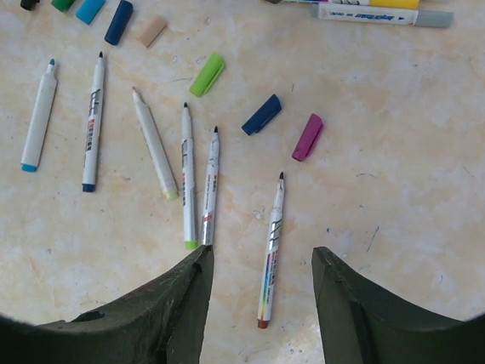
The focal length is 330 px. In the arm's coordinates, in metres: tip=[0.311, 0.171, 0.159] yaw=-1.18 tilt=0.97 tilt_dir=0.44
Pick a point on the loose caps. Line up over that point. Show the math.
Loose caps: pixel (260, 114)
Going straight down, the gripper lands at: (276, 246)
Offset right in the image ≈ -0.015 m
Offset up in the image ≈ 0.116 m
Image right, in the arm's axes = (cos(yaw), sin(yaw)) = (cos(-1.18), sin(-1.18)) = (0.381, -0.925)
Image up, in the arm's axes = (-sin(yaw), cos(yaw)) = (0.925, 0.381)
Move = offset right × image right + offset up × image up = -0.015 × (0.381, -0.925) + 0.116 × (0.925, 0.381) = (0.102, 0.058) m
Target = tip + move = (0.311, 0.171) + (0.102, 0.058) = (0.413, 0.229) m
Distance to move = √(0.102² + 0.058²) = 0.117 m
Already lined up (within 0.02 m)? 0.117 ≥ 0.02, so no
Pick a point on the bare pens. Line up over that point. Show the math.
Bare pens: pixel (188, 179)
Going straight down, the gripper lands at: (276, 246)
Offset right in the image ≈ -0.078 m
Offset up in the image ≈ 0.059 m
Image right, in the arm's axes = (cos(yaw), sin(yaw)) = (cos(-1.18), sin(-1.18)) = (0.381, -0.925)
Image up, in the arm's axes = (-sin(yaw), cos(yaw)) = (0.925, 0.381)
Move = offset right × image right + offset up × image up = -0.078 × (0.381, -0.925) + 0.059 × (0.925, 0.381) = (0.025, 0.095) m
Target = tip + move = (0.311, 0.171) + (0.025, 0.095) = (0.336, 0.266) m
Distance to move = √(0.025² + 0.095²) = 0.098 m
Already lined up (within 0.02 m)? 0.098 ≥ 0.02, so no
